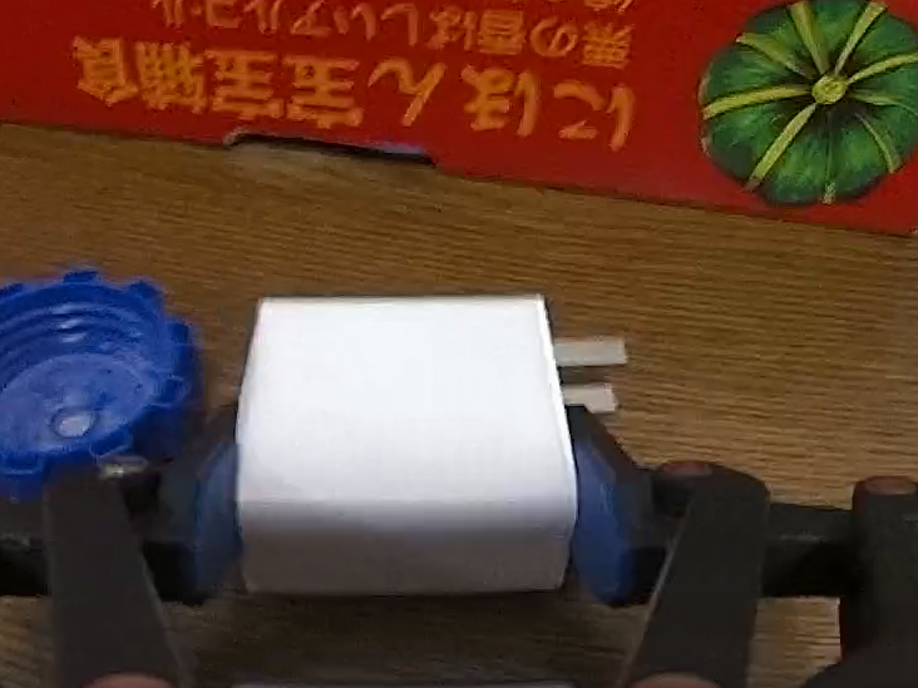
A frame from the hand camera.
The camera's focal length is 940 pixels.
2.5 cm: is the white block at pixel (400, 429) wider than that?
yep
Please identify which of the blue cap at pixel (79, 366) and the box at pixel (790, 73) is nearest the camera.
the blue cap
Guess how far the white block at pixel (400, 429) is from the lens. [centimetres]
12.5 cm
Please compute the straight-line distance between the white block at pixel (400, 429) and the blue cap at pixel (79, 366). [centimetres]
7.9 cm
